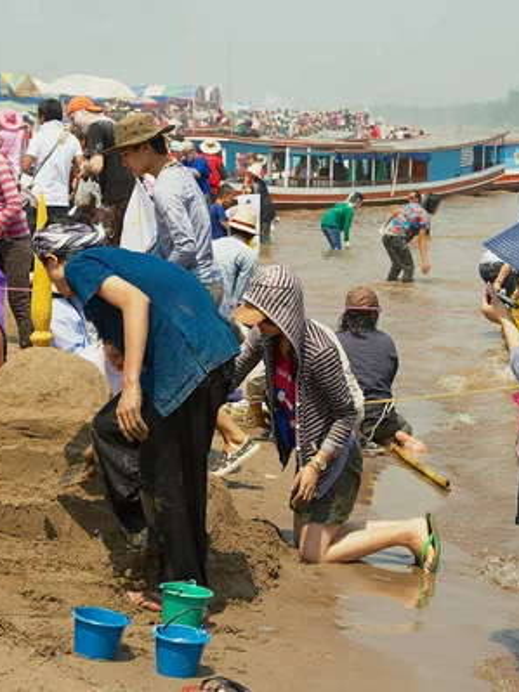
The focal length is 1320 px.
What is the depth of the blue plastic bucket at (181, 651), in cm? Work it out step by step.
Opposite edges: (153, 637), (210, 637)
Physical span ≈ 20.7 cm
Span in the image = 210 - 153 = 57 px
Distance from the camera = focal length · physical span / span in the image = 1320 · 20.7 / 57 = 479.4 cm
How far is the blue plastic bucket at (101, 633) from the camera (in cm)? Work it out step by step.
Opposite edges: (73, 624), (129, 624)
Physical span ≈ 20.5 cm
Span in the image = 129 - 73 = 56 px
Distance from the camera = focal length · physical span / span in the image = 1320 · 20.5 / 56 = 483.2 cm
